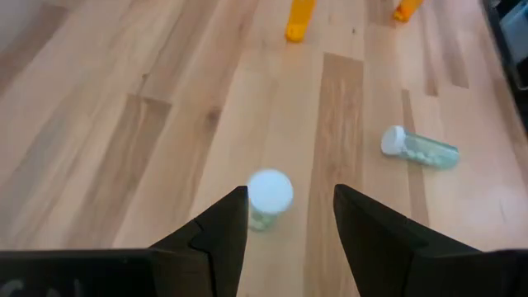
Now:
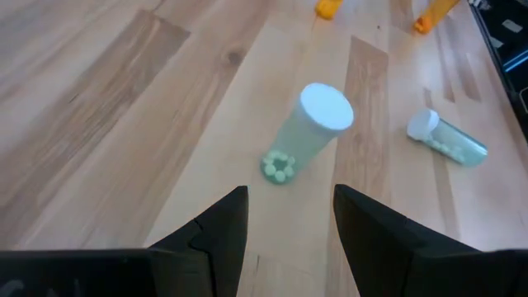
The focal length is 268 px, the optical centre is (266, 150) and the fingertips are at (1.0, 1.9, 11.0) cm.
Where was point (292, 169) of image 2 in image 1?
[269, 218]
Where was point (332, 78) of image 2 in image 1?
[305, 110]
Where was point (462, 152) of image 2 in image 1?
[437, 157]
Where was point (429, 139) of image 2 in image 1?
[403, 151]
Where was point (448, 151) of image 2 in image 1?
[423, 158]
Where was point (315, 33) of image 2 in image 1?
[285, 63]
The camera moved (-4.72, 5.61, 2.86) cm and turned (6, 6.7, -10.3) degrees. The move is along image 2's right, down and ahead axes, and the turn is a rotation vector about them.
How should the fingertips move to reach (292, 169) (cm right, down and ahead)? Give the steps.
Match in image 1: (269, 218)
Lens distortion: small
With the camera's turn undone = (269, 218) rotated by (-6, -6.7, 10.3) degrees = (222, 246)
Parallax in y = 246 - 169 = 77 px
Pixels from centre = 246 - 150 = 96 px
Depth = (focal length * move down - pixels from centre * move ahead) / parallax = (268 * 5.61 - 96 * 2.86) / 77 = (1503.48 - 274.56) / 77 = 1228.92 / 77 = 16.0 cm
Right of the camera = (x - centre x) * depth / focal length = (292 - 266) * 16.0 / 268 = 1.6 cm
Down from the camera = (y - centre y) * depth / focal length = (169 - 150) * 16.0 / 268 = 1.1 cm
Offset = (right, down, depth) - fingertips = (1.6, 1.1, 16.0) - (1.0, 1.9, 11.0) = (0.6, -0.8, 5.0) cm
If I closed now, would that point be between the fingertips? no
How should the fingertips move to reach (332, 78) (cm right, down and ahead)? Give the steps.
Match in image 1: (305, 110)
Lens distortion: small
With the camera's turn undone = (305, 110) rotated by (-6, -6.7, 10.3) degrees = (277, 143)
Parallax in y = 143 - 78 = 65 px
Pixels from centre = 143 - 150 = -7 px
Depth = (focal length * move down - pixels from centre * move ahead) / parallax = (268 * 5.61 - (-7) * 2.86) / 65 = (1503.48 - (-20.02)) / 65 = 1523.5 / 65 = 23.4 cm
Right of the camera = (x - centre x) * depth / focal length = (332 - 266) * 23.4 / 268 = 5.8 cm
Down from the camera = (y - centre y) * depth / focal length = (78 - 150) * 23.4 / 268 = -6.3 cm
Offset = (right, down, depth) - fingertips = (5.8, -6.3, 23.4) - (1.0, 1.9, 11.0) = (4.8, -8.2, 12.4) cm
If I closed now, would that point be between the fingertips? no
